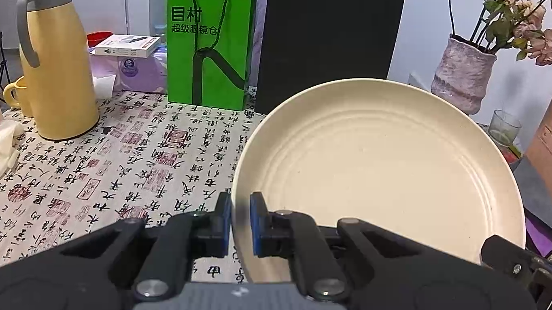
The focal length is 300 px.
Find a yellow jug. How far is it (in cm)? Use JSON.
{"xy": [53, 49], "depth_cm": 44.6}
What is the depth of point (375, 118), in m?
0.219
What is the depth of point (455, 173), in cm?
18.8
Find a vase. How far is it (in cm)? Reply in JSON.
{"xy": [462, 74], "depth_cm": 52.7}
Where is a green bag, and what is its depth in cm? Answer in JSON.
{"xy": [211, 12], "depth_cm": 57.9}
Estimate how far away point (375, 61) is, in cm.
54.2
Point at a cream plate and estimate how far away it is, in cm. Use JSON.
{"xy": [384, 153], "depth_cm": 20.7}
